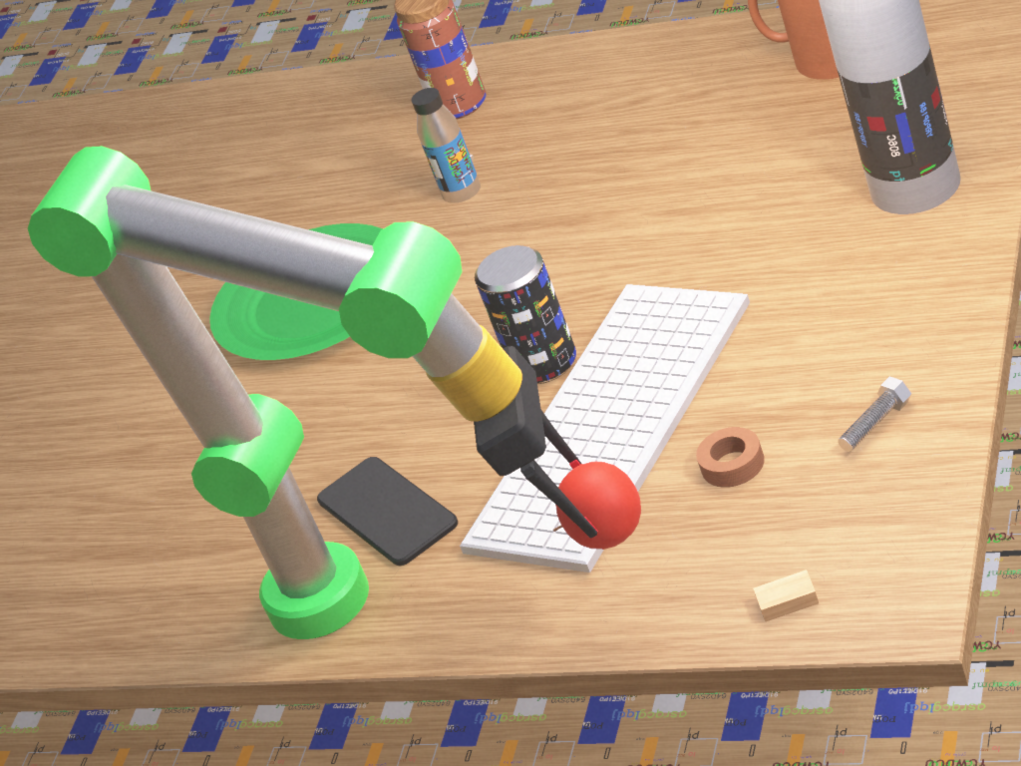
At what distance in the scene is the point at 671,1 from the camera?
4137 millimetres

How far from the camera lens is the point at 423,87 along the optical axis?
9.274ft

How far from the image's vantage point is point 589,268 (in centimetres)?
255.9

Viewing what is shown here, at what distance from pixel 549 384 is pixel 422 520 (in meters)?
0.20

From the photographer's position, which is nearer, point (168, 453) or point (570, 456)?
point (570, 456)

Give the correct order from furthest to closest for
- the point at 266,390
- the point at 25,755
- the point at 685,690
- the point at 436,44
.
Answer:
the point at 25,755 > the point at 436,44 > the point at 266,390 > the point at 685,690

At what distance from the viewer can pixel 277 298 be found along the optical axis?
2.67 meters

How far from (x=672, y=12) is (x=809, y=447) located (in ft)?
6.41

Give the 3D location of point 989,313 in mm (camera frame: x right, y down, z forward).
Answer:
(431, -62, 2329)

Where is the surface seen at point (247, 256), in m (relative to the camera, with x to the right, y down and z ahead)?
(-0.200, -0.096, 1.968)

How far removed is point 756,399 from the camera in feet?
7.66

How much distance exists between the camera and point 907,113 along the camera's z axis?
2.40 meters

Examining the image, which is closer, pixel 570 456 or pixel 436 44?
pixel 570 456

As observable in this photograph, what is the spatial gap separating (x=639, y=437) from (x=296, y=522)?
323 mm

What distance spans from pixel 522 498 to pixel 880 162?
1.576ft

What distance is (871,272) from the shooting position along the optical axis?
2.42m

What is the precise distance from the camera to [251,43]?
14.569 feet
